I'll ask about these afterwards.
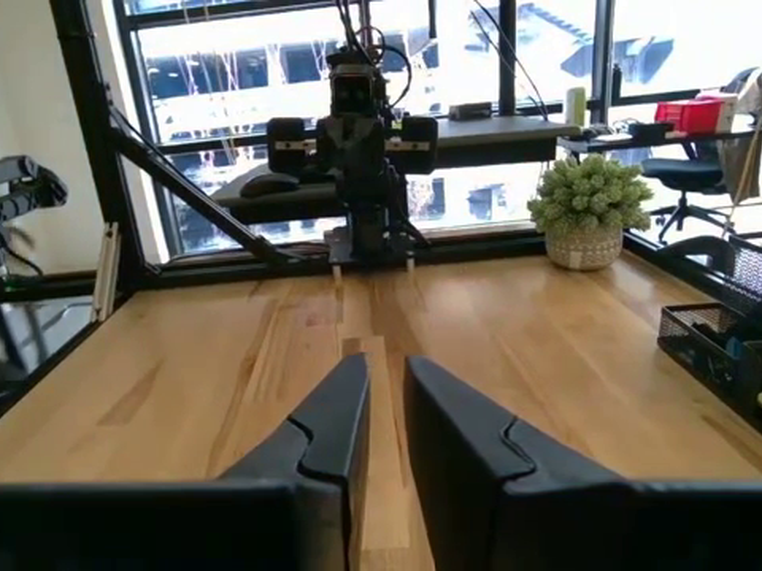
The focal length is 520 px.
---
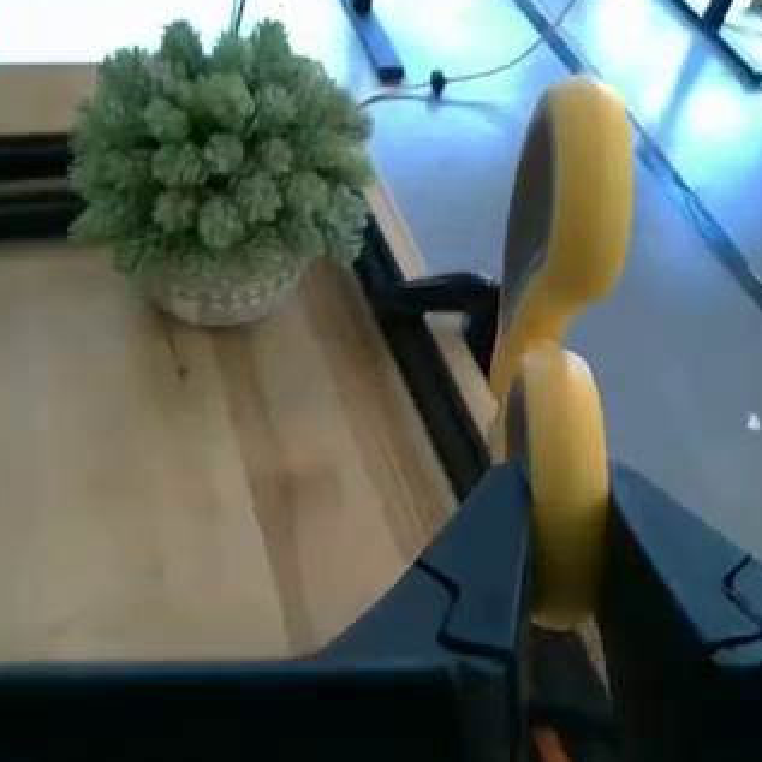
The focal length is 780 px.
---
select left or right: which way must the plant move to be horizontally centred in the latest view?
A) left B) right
B) right
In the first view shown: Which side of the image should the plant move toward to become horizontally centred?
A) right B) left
B) left
